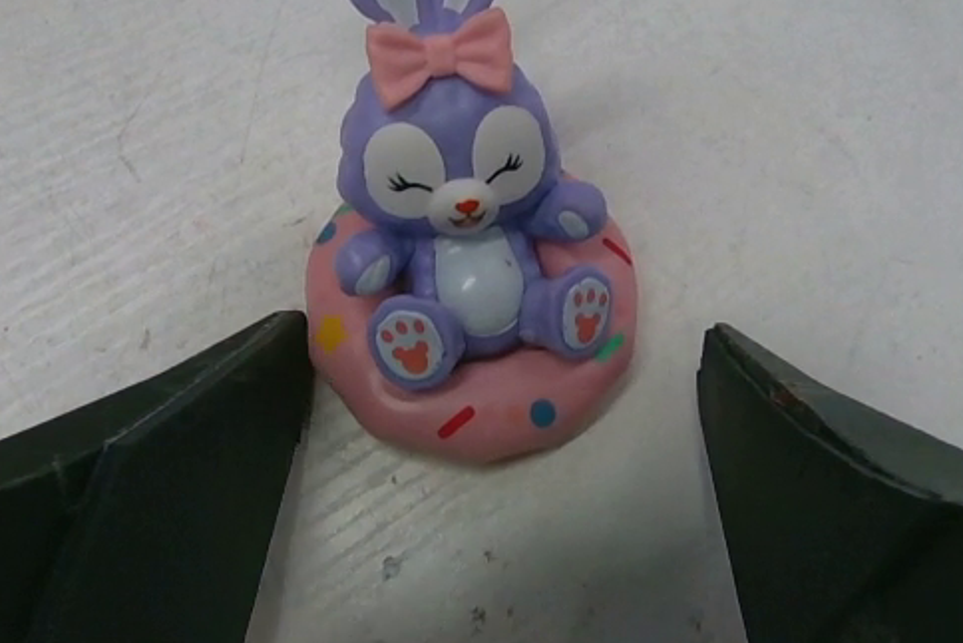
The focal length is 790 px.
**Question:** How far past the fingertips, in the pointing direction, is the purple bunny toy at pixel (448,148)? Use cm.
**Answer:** It's 0.7 cm.

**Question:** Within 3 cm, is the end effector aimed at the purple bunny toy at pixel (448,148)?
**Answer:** No.

